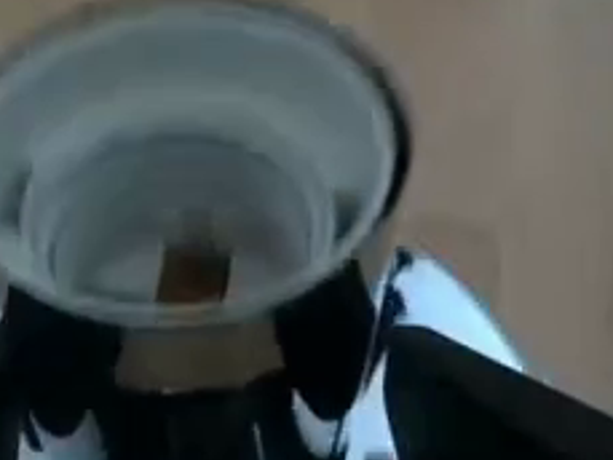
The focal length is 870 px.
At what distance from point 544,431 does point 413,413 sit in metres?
0.023

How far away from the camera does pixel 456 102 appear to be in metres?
0.222

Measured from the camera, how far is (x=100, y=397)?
93mm

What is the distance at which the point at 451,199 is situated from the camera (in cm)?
20.5

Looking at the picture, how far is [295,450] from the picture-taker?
103 millimetres

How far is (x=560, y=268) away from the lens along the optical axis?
197 millimetres

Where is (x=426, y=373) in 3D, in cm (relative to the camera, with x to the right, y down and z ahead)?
(1.2, 1.5, 9.9)

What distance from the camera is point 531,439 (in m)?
0.081

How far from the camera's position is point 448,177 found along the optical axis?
209mm

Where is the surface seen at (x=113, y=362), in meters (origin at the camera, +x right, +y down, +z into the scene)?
(-0.020, 0.014, 0.090)

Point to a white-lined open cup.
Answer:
[178, 180]

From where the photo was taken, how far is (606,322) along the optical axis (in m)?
0.191
